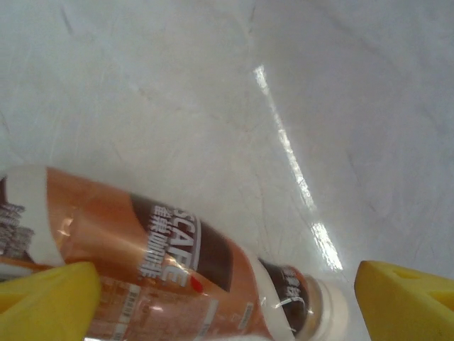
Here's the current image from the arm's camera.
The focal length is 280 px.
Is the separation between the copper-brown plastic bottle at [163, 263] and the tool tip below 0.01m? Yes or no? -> No.
